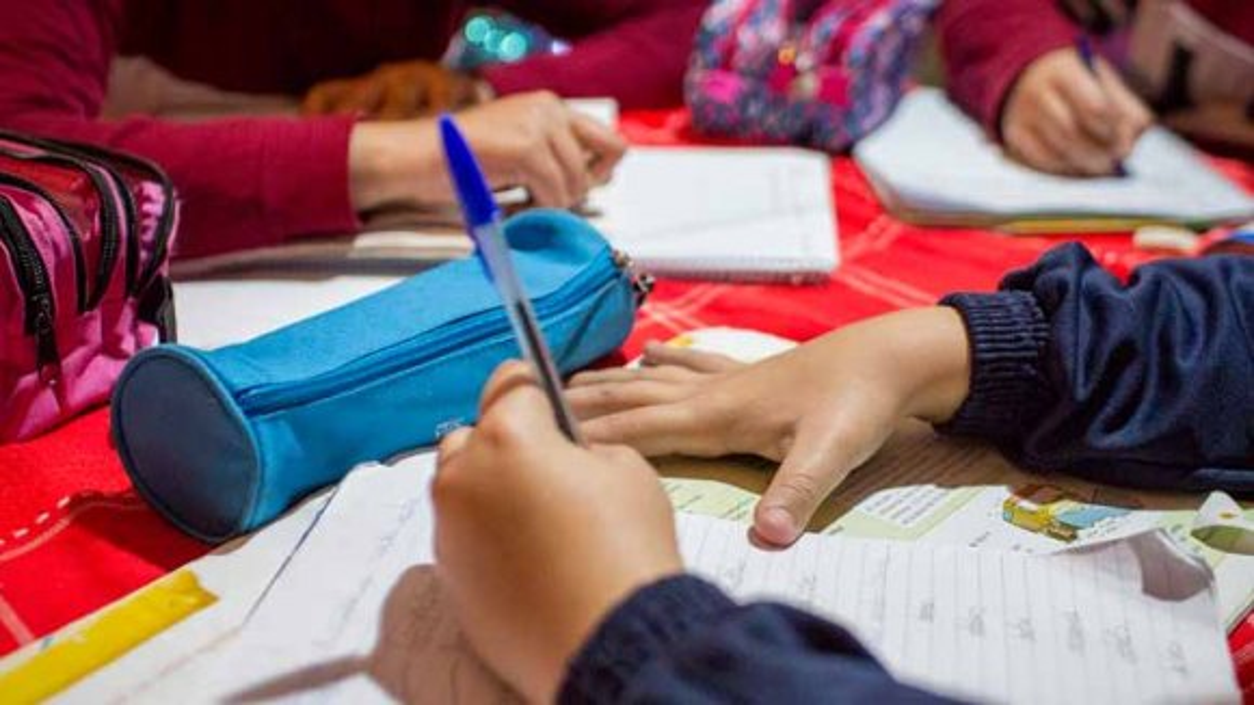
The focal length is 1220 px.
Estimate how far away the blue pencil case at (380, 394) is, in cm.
56.1
